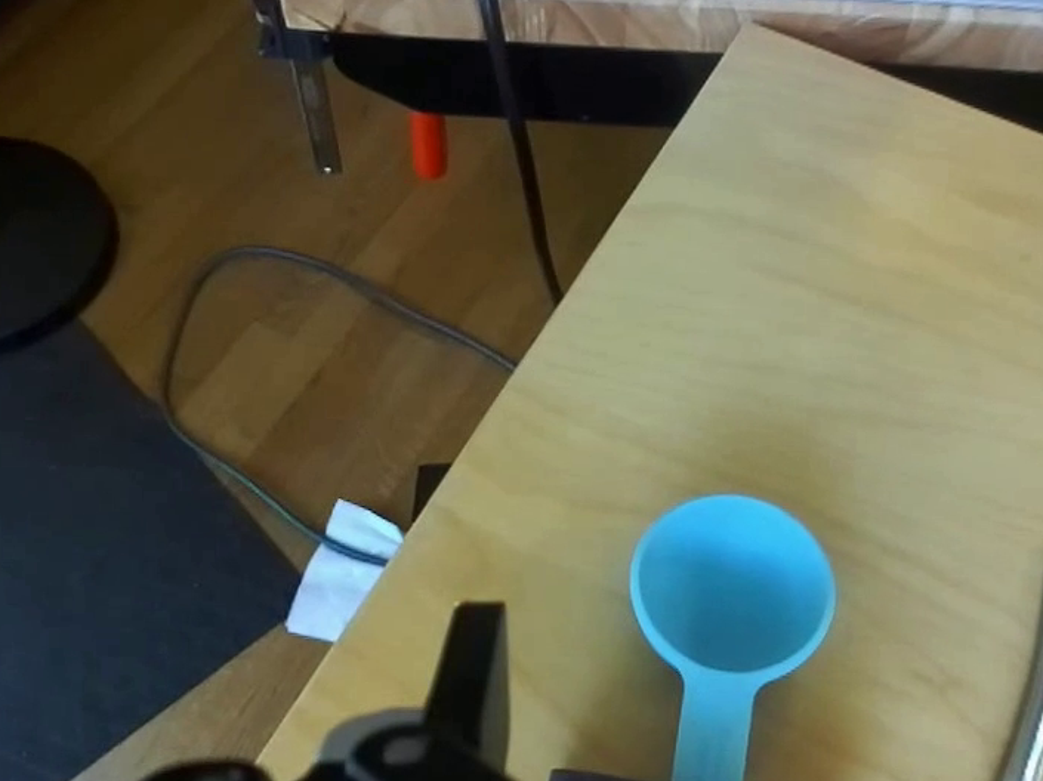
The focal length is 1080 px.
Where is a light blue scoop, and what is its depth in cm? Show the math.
Pixel: (734, 582)
Opposite edges: (662, 659), (830, 622)
Apparent span = sqrt((830 - 662)^2 + (659 - 622)^2) = 172 px
Physical span ≈ 5.9 cm
Distance from the camera = focal length * physical span / apparent span = 1080 * 5.9 / 172 = 37.0 cm
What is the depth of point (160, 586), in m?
1.19
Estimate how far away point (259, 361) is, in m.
1.32
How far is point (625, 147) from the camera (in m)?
1.48
